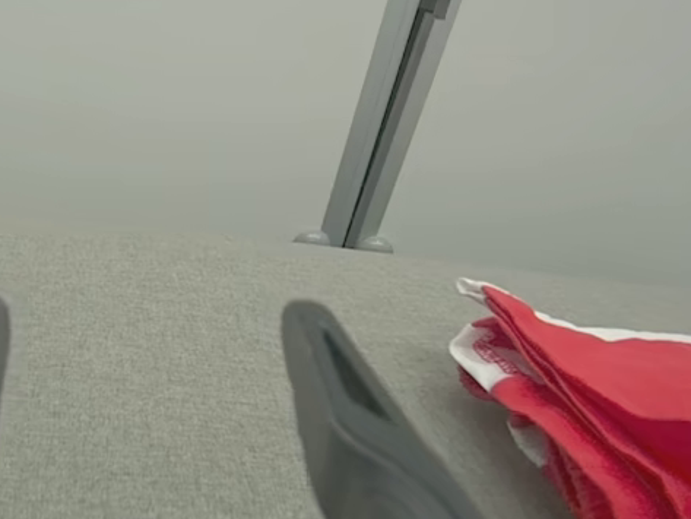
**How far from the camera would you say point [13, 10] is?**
0.594 meters

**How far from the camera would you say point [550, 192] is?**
0.829 meters

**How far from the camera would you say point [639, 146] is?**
0.822 meters

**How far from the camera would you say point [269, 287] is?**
0.389 meters

